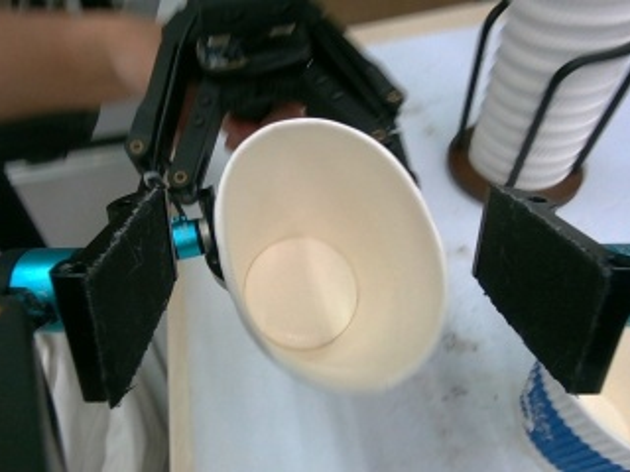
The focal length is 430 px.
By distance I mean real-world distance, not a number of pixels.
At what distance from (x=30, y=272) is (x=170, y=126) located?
11.3 cm

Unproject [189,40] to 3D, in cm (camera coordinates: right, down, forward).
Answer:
(-5.4, -8.5, 18.2)

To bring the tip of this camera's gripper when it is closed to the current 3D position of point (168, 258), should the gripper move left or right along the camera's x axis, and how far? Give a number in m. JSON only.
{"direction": "left", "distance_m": 0.039}

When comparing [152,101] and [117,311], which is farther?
[152,101]

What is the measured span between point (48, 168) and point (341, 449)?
1501mm

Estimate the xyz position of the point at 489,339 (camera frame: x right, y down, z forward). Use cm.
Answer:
(11.1, 6.6, 28.1)

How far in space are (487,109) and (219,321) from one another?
0.836ft

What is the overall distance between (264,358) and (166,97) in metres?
0.177

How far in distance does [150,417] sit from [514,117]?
0.358 metres

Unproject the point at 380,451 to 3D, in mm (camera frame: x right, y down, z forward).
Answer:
(37, 121, 241)

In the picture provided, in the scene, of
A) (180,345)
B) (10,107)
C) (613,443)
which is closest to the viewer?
(613,443)

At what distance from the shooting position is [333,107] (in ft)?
0.603

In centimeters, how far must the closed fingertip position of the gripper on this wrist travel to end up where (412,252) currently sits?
5.1

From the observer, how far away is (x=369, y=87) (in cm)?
19.0

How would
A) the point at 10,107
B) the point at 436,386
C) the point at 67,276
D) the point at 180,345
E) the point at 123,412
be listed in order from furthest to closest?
1. the point at 10,107
2. the point at 123,412
3. the point at 180,345
4. the point at 436,386
5. the point at 67,276

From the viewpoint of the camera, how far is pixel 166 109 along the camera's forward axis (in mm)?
174

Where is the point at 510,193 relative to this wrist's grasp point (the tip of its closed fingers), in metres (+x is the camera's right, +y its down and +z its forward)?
(0.041, -0.016, -0.015)

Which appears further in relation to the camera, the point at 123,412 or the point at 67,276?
the point at 123,412

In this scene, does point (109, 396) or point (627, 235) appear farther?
point (627, 235)

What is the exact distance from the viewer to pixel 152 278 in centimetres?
9.5

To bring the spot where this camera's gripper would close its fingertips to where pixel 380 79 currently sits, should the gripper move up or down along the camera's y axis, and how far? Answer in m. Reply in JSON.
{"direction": "up", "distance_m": 0.075}

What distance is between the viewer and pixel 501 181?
0.347m

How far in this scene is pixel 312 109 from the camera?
0.188m

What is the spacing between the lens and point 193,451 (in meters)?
0.245

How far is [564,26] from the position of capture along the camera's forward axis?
25.0 cm

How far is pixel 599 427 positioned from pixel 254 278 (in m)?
0.140

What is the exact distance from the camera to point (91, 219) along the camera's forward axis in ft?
3.996
